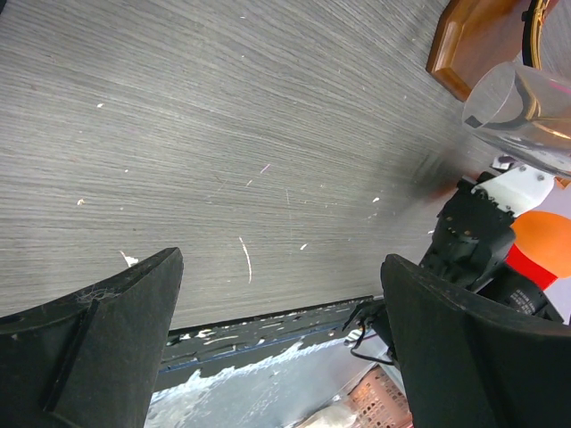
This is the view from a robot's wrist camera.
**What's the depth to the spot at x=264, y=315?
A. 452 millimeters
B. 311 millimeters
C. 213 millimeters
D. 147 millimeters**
A

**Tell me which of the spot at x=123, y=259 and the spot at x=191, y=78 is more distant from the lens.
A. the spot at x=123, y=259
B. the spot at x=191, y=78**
A

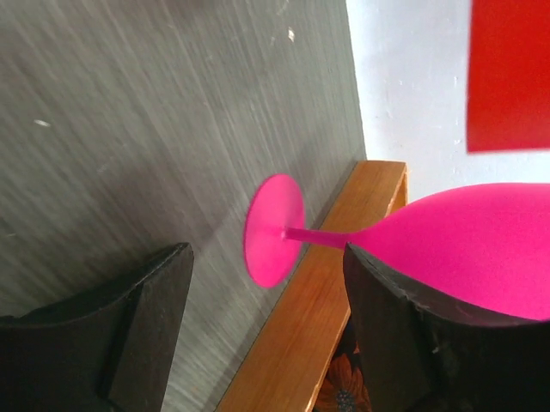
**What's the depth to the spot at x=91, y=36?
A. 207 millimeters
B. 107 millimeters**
B

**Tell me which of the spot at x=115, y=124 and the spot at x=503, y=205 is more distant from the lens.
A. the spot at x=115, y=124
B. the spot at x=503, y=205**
B

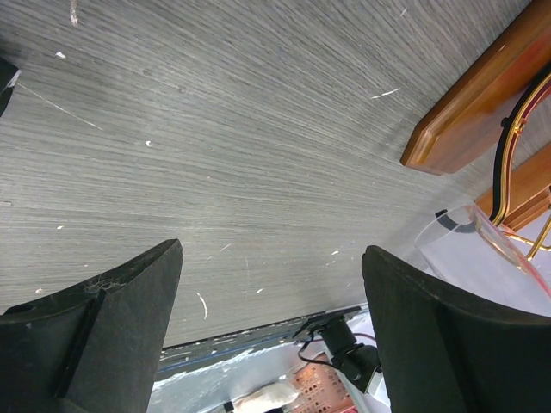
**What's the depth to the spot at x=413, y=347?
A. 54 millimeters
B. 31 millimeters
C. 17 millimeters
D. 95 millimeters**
D

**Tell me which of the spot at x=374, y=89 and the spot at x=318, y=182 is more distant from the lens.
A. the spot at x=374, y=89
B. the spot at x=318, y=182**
B

